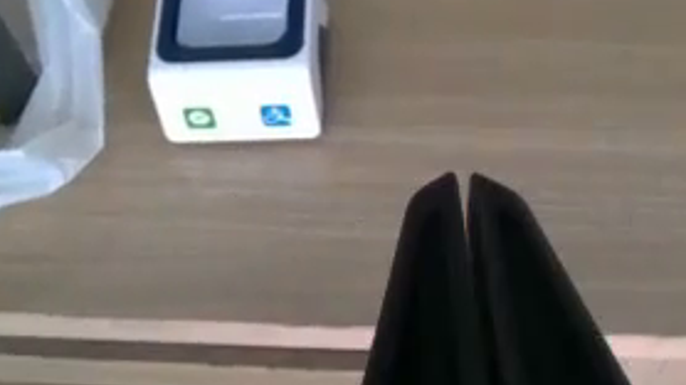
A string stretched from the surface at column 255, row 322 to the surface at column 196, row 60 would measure 6.0 inches.
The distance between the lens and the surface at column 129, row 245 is 18.5 inches.
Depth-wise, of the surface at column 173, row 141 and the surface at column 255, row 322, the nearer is the surface at column 255, row 322.
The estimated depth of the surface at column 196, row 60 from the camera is 18.4 inches.
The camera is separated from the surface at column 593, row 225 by 17.7 inches.
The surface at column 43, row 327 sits 17.8 inches from the camera.
